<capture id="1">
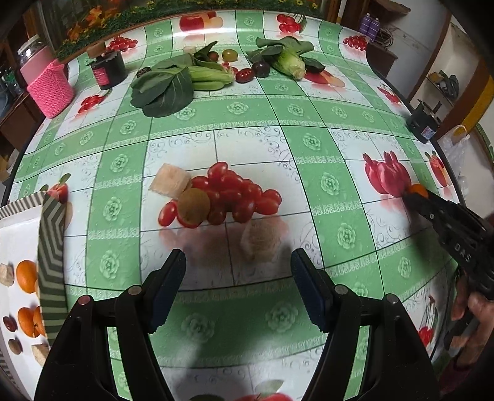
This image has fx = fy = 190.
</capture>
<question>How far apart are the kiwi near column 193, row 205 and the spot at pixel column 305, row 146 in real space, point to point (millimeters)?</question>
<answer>Roughly 122mm.</answer>
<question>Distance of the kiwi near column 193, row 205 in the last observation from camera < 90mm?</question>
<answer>no</answer>
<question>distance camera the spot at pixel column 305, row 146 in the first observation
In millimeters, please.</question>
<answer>The spot at pixel column 305, row 146 in the first observation sits about 172mm away.</answer>
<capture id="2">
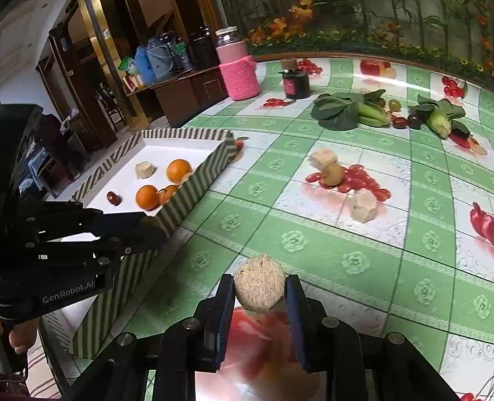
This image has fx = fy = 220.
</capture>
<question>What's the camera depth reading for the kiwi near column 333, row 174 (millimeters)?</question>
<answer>214mm, roughly.</answer>
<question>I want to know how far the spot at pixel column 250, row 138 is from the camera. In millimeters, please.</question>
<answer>About 345mm.</answer>
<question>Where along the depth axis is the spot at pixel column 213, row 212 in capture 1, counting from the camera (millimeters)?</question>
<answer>Roughly 141mm from the viewpoint.</answer>
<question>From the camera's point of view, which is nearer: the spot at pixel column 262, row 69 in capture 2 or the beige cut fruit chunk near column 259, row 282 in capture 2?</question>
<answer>The beige cut fruit chunk near column 259, row 282 in capture 2, I think.</answer>
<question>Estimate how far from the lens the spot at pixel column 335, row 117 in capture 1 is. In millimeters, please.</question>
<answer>199mm from the camera.</answer>
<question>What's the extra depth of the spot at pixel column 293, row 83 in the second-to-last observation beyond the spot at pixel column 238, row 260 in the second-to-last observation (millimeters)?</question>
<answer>98mm.</answer>
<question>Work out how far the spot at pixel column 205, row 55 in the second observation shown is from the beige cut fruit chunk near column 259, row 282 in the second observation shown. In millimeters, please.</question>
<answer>About 1540mm apart.</answer>
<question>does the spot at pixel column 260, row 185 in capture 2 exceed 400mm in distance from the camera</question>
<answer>no</answer>
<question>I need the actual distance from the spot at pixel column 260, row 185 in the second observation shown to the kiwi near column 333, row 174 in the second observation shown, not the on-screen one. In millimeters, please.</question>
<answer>About 84mm apart.</answer>
